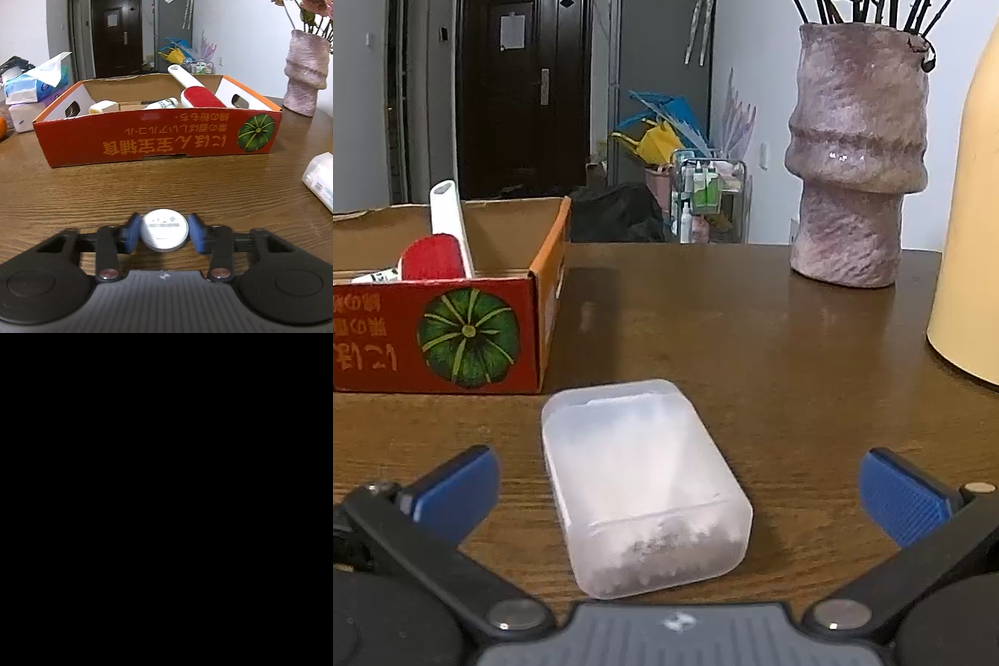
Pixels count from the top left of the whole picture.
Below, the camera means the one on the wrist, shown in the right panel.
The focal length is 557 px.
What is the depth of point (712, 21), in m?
2.69
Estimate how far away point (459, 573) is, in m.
0.06
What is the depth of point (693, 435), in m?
0.21
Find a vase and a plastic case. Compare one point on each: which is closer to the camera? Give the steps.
Vase: pixel (855, 154), depth ~ 44.3 cm
Plastic case: pixel (639, 488), depth ~ 18.3 cm
Depths: 18.3 < 44.3
Closer to the camera: plastic case
